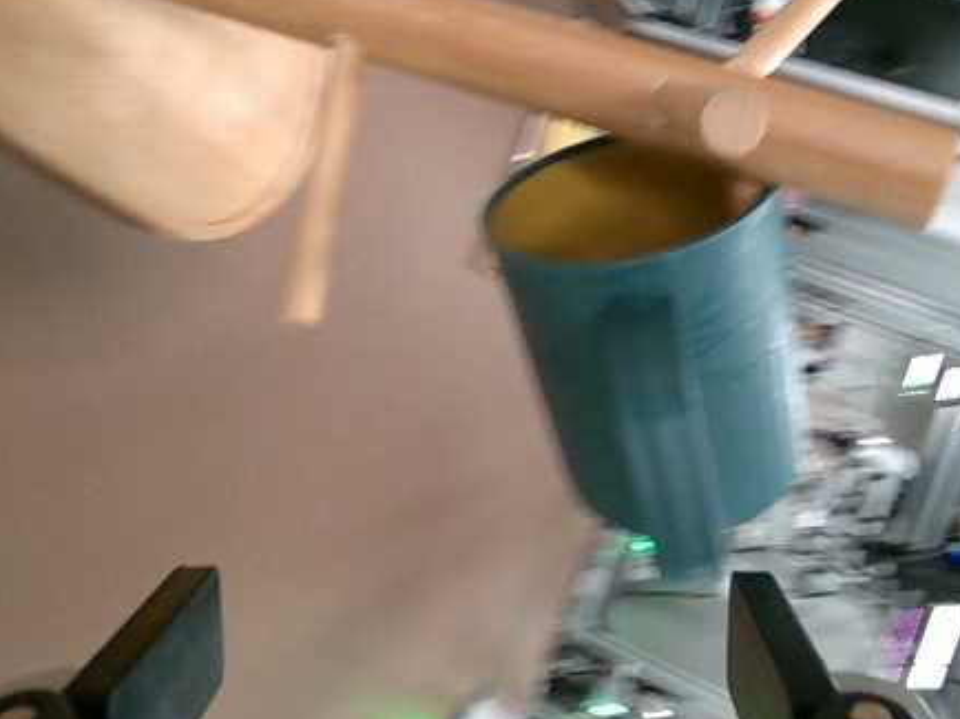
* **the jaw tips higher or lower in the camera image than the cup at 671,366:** lower
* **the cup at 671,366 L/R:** right
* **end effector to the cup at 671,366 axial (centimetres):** 4.6
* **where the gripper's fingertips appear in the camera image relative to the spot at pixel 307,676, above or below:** above
